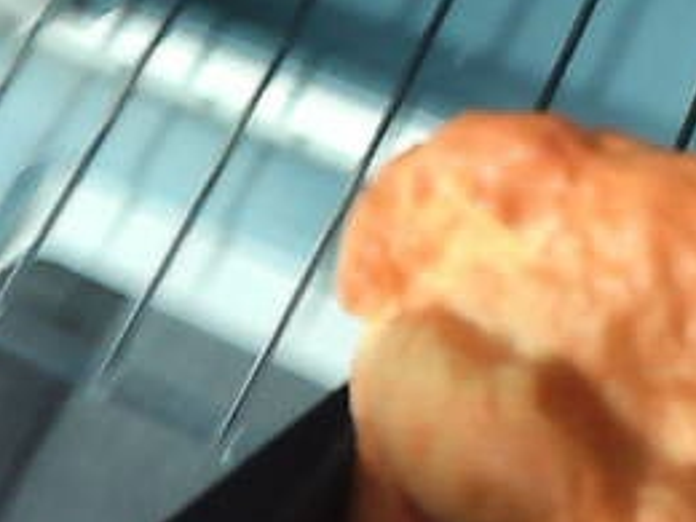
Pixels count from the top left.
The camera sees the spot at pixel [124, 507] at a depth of 28.1 cm.
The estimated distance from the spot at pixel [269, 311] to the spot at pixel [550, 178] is 18.4 cm.
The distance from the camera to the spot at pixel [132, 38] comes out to 27.7 cm.
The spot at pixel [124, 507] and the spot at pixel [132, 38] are 10.1 cm apart.
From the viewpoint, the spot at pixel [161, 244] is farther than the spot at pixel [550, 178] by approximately 19.4 cm.
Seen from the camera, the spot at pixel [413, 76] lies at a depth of 25.6 cm.
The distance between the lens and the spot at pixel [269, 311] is 28.1 cm.
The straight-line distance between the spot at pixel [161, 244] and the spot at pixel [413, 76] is 7.6 cm.
